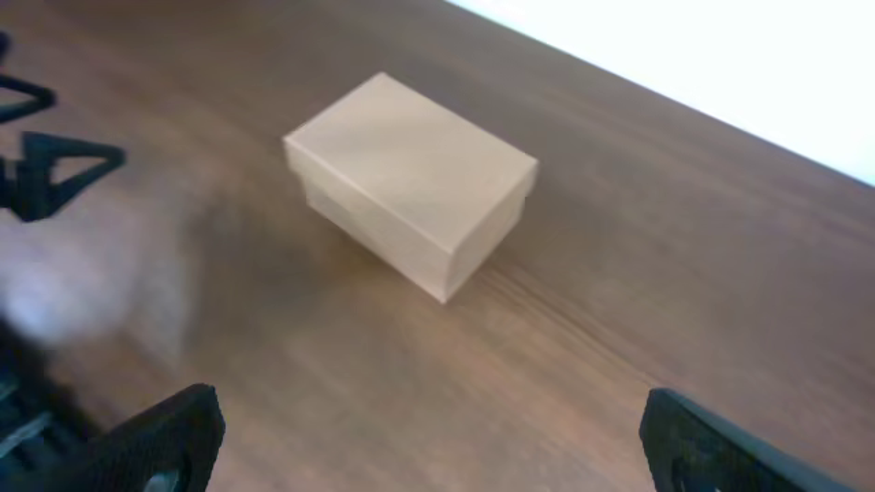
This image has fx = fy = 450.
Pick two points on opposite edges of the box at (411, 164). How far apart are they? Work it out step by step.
True size ≈ 15.9 cm
Edges: (357, 238), (450, 112)
Size in pixels = √((450 - 357)² + (238 - 112)²) = 157 px
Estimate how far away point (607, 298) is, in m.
0.45
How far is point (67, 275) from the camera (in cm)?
43.7
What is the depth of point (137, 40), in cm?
64.5
